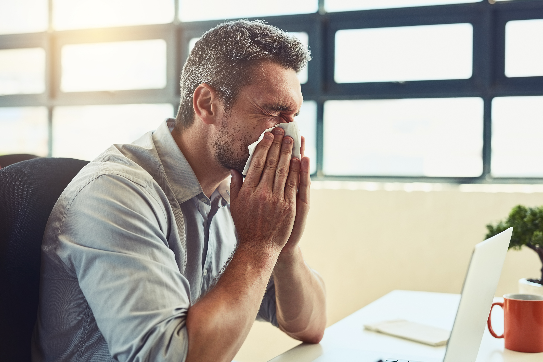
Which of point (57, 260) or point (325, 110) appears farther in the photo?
point (325, 110)

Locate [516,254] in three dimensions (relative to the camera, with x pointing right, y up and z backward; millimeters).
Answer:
(1049, -314, -2246)

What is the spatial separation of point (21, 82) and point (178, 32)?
3.45 feet

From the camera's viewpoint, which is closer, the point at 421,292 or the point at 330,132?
the point at 421,292

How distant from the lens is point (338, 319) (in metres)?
2.51

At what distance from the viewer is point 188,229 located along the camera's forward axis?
3.83 feet

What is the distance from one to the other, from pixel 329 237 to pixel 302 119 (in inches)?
25.1

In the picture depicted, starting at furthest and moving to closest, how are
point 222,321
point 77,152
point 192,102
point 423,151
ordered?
point 77,152 > point 423,151 > point 192,102 > point 222,321

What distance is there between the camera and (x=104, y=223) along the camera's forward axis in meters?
0.87

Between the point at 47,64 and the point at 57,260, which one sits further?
the point at 47,64

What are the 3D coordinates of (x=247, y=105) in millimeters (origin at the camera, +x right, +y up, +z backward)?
(-56, 172, -1202)

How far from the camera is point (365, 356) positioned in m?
1.07

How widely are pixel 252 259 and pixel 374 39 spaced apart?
1.92 metres

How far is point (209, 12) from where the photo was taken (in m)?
2.85

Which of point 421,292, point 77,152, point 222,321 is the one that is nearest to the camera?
point 222,321

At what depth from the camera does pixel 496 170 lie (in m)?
2.46

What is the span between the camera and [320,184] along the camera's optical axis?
2593mm

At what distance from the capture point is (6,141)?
3.18m

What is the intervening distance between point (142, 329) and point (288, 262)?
0.46 meters

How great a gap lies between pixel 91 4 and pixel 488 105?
2.24 m

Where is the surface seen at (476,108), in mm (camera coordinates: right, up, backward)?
(968, 342, -2476)

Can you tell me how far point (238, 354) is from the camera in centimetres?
266

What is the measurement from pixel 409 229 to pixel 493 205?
0.38 m
